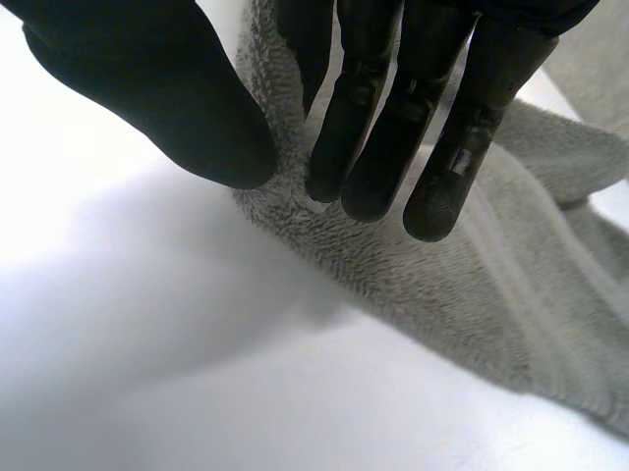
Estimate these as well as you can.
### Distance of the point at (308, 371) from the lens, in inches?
6.2 inches.

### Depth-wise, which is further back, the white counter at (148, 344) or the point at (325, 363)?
The point at (325, 363).

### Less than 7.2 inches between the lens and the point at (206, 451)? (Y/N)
Y.

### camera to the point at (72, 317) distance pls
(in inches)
5.2 inches.

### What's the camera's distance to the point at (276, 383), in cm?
15.1 centimeters.

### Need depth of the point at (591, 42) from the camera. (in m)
0.589 meters.

